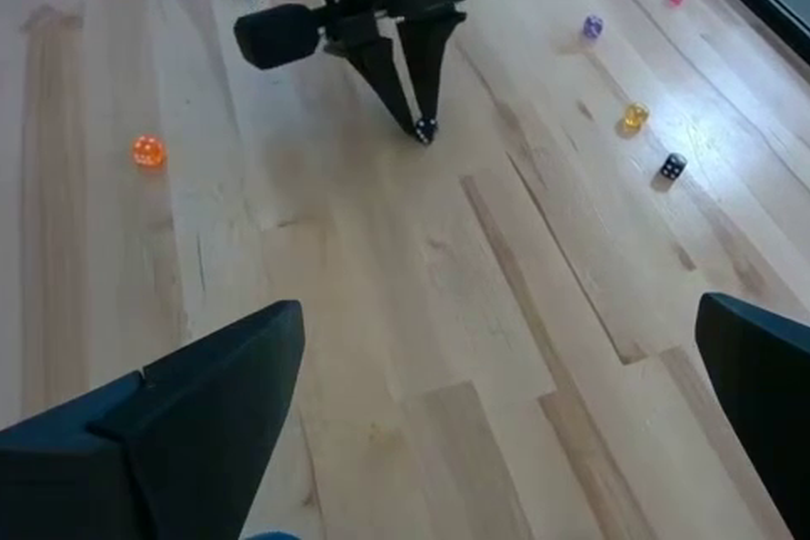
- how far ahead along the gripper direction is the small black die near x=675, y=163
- 30.0 centimeters
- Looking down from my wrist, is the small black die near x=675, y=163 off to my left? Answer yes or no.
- no
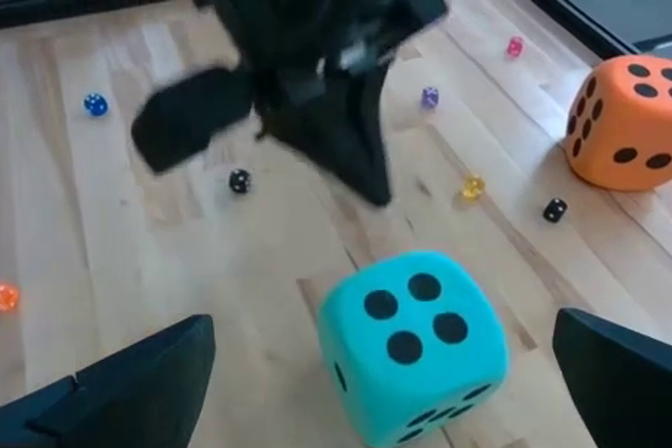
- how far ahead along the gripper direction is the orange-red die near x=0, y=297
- 18.3 centimeters
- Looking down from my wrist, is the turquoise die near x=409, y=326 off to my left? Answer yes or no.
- no
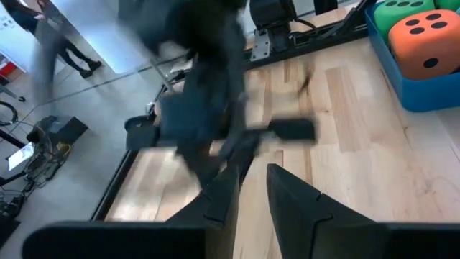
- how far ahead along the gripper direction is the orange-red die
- 25.7 centimeters
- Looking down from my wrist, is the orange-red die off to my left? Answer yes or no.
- no
